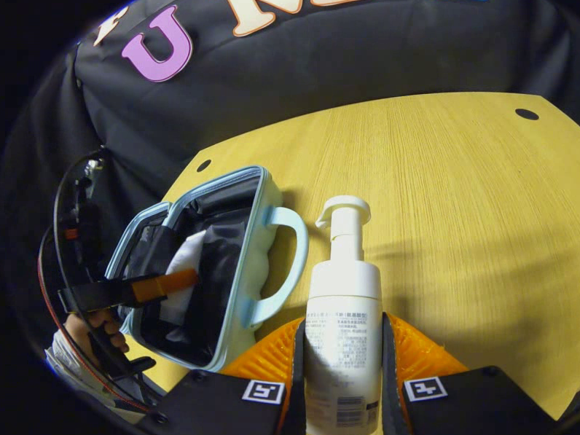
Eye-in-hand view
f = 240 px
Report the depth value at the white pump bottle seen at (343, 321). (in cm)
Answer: 10.8 cm
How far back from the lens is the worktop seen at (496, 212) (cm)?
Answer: 21.2 cm
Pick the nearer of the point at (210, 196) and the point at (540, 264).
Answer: the point at (540, 264)
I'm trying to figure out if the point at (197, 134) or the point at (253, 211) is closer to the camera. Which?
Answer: the point at (253, 211)
